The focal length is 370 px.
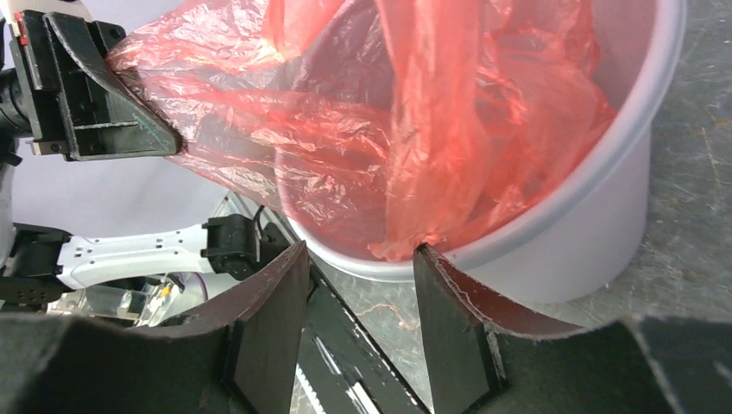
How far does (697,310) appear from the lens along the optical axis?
0.307 m

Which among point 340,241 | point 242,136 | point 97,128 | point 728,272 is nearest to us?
point 340,241

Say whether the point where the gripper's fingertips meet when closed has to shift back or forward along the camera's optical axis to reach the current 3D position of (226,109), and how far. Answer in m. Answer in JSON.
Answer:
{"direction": "forward", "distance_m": 0.095}

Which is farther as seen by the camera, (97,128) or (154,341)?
(97,128)

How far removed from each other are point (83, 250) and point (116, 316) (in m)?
0.441

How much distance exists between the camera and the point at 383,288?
512 millimetres

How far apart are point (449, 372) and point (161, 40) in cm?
28.2

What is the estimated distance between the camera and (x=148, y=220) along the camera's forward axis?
0.805m

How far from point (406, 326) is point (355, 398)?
115 mm

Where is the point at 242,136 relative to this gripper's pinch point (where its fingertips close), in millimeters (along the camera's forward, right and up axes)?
(92, -77, 63)

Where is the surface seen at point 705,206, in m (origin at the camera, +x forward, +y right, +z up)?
(0.326, 0.301, 0.002)

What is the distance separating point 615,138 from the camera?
13.7 centimetres

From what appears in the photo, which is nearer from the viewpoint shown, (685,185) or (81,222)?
(685,185)

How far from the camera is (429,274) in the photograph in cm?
11.2

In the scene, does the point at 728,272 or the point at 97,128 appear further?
the point at 728,272

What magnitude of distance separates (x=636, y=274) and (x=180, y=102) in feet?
1.339

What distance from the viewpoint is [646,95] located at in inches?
5.44

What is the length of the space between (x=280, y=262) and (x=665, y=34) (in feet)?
0.542

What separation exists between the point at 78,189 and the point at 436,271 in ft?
2.676

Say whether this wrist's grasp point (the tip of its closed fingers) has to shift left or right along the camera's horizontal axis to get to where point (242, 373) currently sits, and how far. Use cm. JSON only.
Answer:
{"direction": "left", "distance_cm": 2.1}

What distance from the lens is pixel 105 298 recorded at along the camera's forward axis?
85.2 centimetres

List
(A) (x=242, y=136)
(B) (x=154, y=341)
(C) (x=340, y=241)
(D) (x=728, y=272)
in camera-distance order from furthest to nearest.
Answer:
(D) (x=728, y=272), (A) (x=242, y=136), (C) (x=340, y=241), (B) (x=154, y=341)

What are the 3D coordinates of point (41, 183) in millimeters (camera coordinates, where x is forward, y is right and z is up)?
(659, -575, 45)

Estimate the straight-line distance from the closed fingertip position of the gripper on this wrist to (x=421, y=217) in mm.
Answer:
29

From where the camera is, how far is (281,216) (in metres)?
0.712

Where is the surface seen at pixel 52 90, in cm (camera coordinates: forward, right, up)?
(25.7, -21.7, 8.2)

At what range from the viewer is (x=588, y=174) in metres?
0.133
